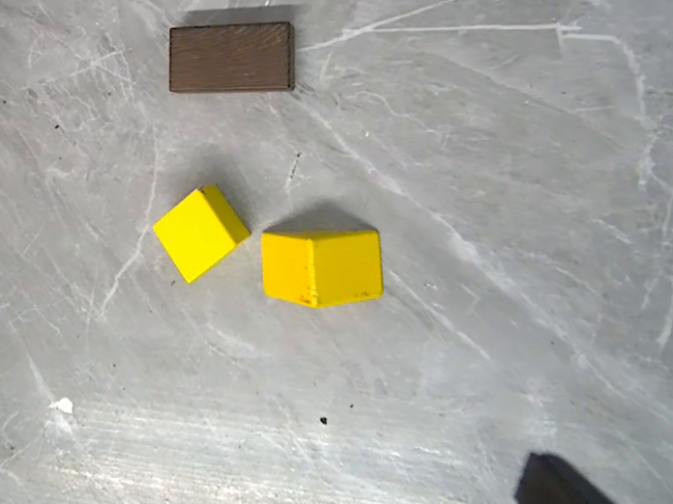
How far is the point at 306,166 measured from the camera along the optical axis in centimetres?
31.4

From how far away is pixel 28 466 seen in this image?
34.9cm

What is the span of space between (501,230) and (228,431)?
15.6cm

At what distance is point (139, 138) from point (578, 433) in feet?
0.758

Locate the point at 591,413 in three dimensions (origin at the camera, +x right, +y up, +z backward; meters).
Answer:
(0.100, -0.058, -0.316)

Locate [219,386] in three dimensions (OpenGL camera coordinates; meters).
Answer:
(-0.060, -0.060, -0.332)

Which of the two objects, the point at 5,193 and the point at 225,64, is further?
the point at 5,193

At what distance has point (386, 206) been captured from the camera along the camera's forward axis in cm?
31.3

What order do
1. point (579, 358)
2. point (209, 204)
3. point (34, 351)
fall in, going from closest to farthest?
point (209, 204), point (579, 358), point (34, 351)

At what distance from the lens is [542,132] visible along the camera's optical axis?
0.993ft

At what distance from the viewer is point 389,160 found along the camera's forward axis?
1.018 feet

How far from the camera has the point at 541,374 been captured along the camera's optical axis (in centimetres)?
31.6

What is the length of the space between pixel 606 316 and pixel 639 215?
0.041 meters

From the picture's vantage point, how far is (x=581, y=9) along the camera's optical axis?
29.4cm

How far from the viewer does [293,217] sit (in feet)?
1.044

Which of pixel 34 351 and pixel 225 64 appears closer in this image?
pixel 225 64

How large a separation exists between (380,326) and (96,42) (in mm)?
195

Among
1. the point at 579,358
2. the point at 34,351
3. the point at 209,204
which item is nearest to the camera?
the point at 209,204

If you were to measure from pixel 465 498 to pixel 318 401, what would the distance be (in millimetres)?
71

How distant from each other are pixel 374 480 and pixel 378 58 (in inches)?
7.12

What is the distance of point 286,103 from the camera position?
0.311 metres

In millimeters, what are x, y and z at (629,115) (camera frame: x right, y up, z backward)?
(118, 57, -299)
